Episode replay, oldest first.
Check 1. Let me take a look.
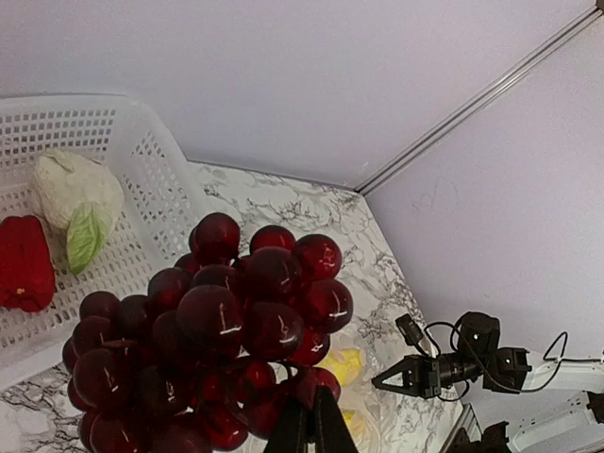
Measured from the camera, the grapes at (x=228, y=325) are 93 mm away.
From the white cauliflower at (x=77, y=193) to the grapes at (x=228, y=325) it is 268 mm.
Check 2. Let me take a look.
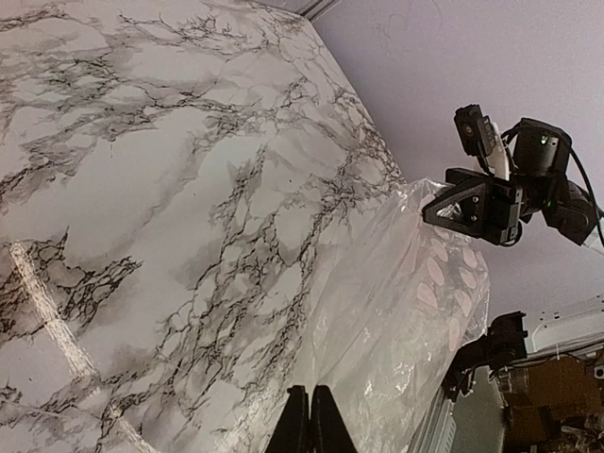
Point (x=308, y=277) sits 326 mm from the camera.
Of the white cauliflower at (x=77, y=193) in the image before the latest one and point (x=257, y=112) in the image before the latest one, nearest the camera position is the white cauliflower at (x=77, y=193) in the image before the latest one.
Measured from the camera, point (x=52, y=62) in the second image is 179 mm away.
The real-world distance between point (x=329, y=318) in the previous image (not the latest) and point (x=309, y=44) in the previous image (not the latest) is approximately 443 mm.
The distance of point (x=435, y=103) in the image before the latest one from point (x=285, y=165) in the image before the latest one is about 405 mm.
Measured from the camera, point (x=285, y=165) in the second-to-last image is 700 mm away.
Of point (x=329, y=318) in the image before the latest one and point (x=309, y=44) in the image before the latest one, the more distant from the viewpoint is point (x=309, y=44) in the image before the latest one.
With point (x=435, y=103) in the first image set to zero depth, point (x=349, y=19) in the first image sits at -299 mm.
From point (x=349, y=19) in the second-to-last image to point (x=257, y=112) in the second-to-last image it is 218 mm.
